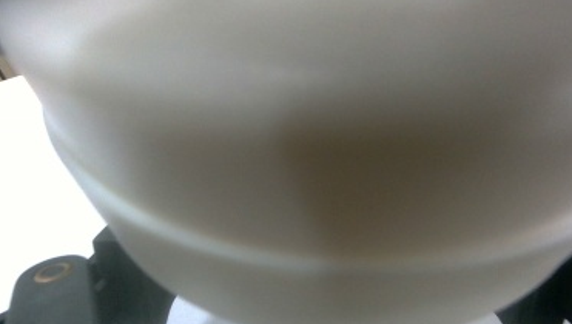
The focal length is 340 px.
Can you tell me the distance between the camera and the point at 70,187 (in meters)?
0.169

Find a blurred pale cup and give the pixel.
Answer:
(324, 176)

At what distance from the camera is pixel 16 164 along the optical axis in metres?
0.181

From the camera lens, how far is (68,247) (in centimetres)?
14.2

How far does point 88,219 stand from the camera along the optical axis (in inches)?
6.06

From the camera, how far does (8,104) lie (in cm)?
26.6

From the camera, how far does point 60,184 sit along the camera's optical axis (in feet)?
0.558

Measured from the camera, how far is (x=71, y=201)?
0.162m

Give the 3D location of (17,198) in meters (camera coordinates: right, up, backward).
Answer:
(-0.131, -0.018, -0.163)

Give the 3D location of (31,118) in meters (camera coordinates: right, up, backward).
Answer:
(-0.162, 0.028, -0.213)

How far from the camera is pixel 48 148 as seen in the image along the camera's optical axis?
0.628ft
